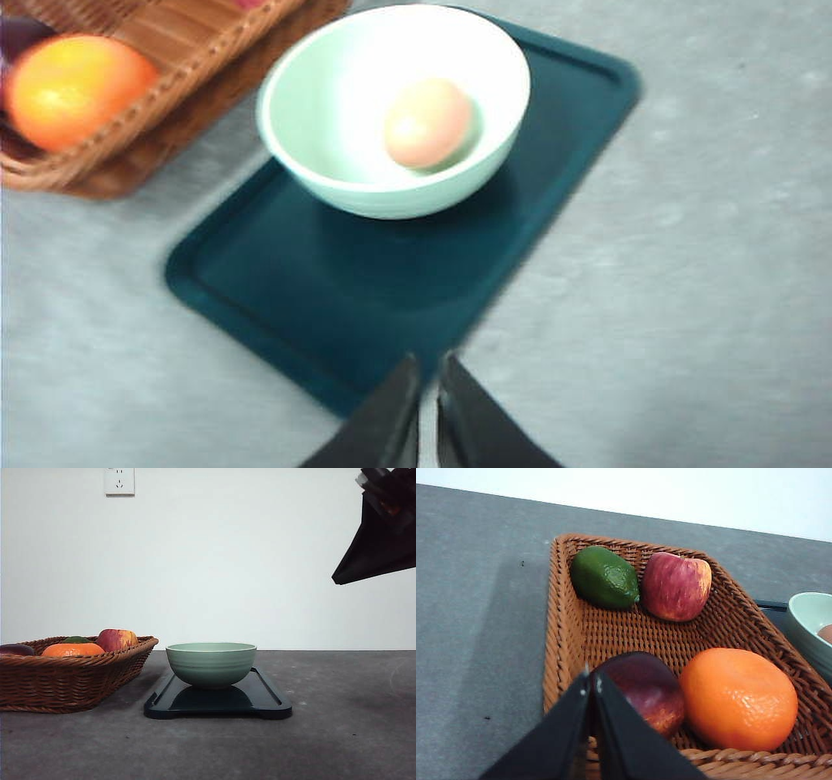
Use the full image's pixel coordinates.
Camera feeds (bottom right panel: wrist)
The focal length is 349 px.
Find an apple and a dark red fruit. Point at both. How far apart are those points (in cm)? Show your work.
Apple: at (676, 585), depth ~ 34.1 cm
Dark red fruit: at (647, 690), depth ~ 20.6 cm
Offset across the image ~ 8.2 cm
Depth offset = 34.1 - 20.6 = 13.5 cm
Straight-line distance = sqrt(offset across the image**2 + depth offset**2) = sqrt(8.2**2 + 13.5**2) = 15.8 cm
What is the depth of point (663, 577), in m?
0.346
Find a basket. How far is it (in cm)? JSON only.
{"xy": [562, 645], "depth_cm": 23.0}
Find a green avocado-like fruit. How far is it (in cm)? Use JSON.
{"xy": [604, 577], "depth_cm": 35.2}
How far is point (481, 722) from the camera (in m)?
0.246
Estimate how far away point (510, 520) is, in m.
0.591
